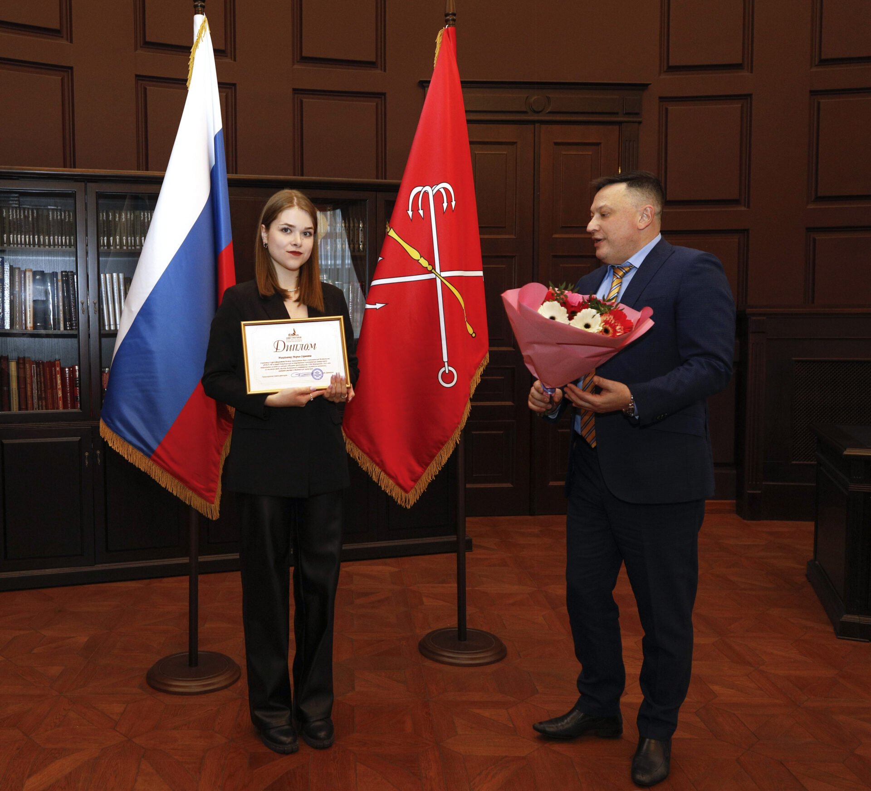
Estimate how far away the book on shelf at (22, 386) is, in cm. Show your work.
Opposite edges: (21, 356), (23, 410)
Actual span ≈ 27.8 cm
Apparent span = √((23 − 21)² + (410 − 356)²) = 54 px
Focal length ≈ 790 px
Depth = focal length × actual span ÷ apparent span = 790 × 27.8 ÷ 54 = 406.7 cm
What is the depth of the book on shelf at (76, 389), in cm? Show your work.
Opposite edges: (75, 364), (78, 409)
Actual span ≈ 23.5 cm
Apparent span = √((78 − 75)² + (409 − 364)²) = 45 px
Depth = focal length × actual span ÷ apparent span = 790 × 23.5 ÷ 45 = 412.6 cm
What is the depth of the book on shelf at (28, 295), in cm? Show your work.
Opposite edges: (28, 268), (28, 329)
Actual span ≈ 31.9 cm
Apparent span = 329 − 268 = 61 px
Depth = focal length × actual span ÷ apparent span = 790 × 31.9 ÷ 61 = 413.1 cm
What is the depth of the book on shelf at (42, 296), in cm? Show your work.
Opposite edges: (40, 270), (42, 329)
Actual span ≈ 31.1 cm
Apparent span = √((42 − 40)² + (329 − 270)²) = 59 px
Depth = focal length × actual span ÷ apparent span = 790 × 31.1 ÷ 59 = 416.4 cm
